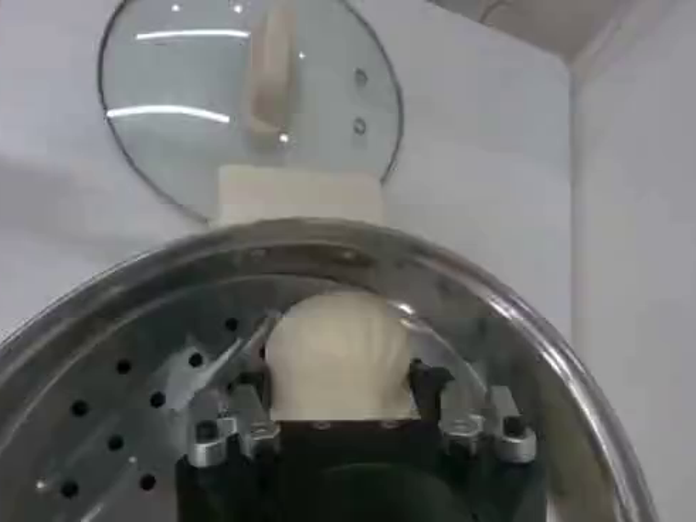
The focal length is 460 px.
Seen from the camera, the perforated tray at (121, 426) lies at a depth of 20 centimetres.
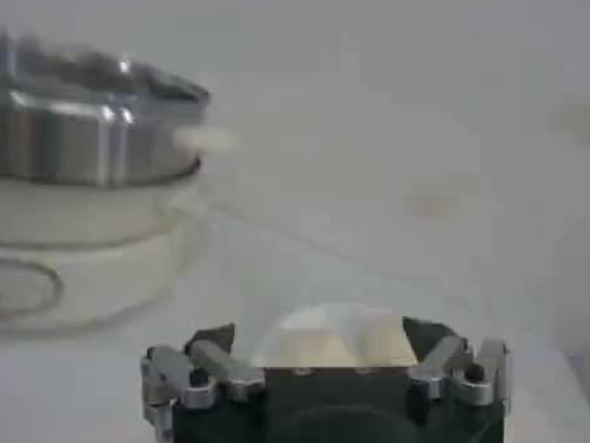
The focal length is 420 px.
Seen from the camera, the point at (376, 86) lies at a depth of 60 centimetres.
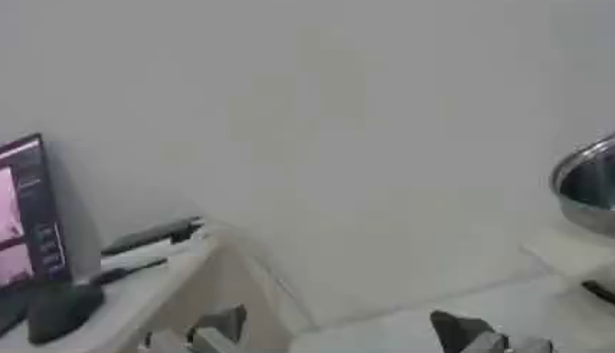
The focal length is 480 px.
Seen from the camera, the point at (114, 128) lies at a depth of 79 centimetres.
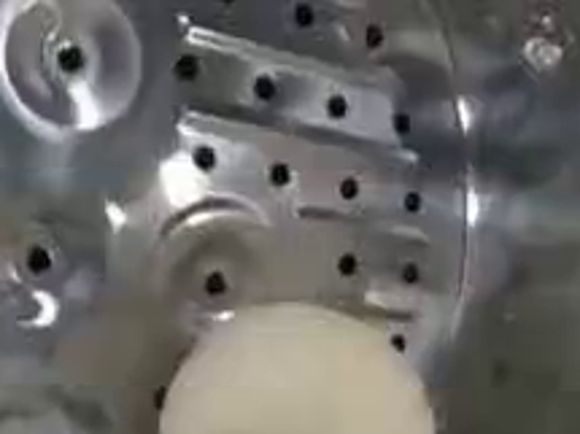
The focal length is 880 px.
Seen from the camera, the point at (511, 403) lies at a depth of 25 centimetres.
